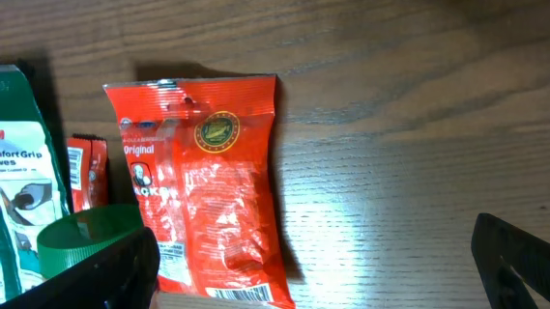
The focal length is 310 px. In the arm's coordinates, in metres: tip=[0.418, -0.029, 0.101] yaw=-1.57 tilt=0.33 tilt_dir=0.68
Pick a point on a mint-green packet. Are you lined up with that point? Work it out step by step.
Mint-green packet: pixel (33, 192)
Where the gripper would land: (344, 159)
Offset right in the picture ≈ -0.246 m
Offset up in the picture ≈ -0.040 m
Picture right, in the arm's axes = (cos(yaw), sin(yaw)) = (cos(-1.57), sin(-1.57)) = (0.001, -1.000)
Picture up, in the arm's axes = (-sin(yaw), cos(yaw)) = (1.000, 0.001)
Move = offset right * picture right + offset up * picture up = -0.246 * (0.001, -1.000) + (-0.040) * (1.000, 0.001) = (-0.040, 0.246) m
Target = tip + move = (0.418, -0.029) + (-0.040, 0.246) = (0.378, 0.217) m
Distance to move = sqrt((-0.040)^2 + 0.246^2) = 0.249 m
Lined up (within 0.02 m)? 0.249 >= 0.02, so no
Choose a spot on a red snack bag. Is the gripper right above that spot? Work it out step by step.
Red snack bag: pixel (87, 149)
Where the gripper would land: (344, 159)
Offset right in the picture ≈ -0.198 m
Offset up in the picture ≈ -0.003 m
Picture right, in the arm's axes = (cos(yaw), sin(yaw)) = (cos(-1.57), sin(-1.57)) = (0.001, -1.000)
Picture up, in the arm's axes = (-sin(yaw), cos(yaw)) = (1.000, 0.001)
Move = offset right * picture right + offset up * picture up = -0.198 * (0.001, -1.000) + (-0.003) * (1.000, 0.001) = (-0.003, 0.198) m
Target = tip + move = (0.418, -0.029) + (-0.003, 0.198) = (0.415, 0.169) m
Distance to move = sqrt((-0.003)^2 + 0.198^2) = 0.198 m
Lined up (within 0.02 m)? 0.198 >= 0.02, so no
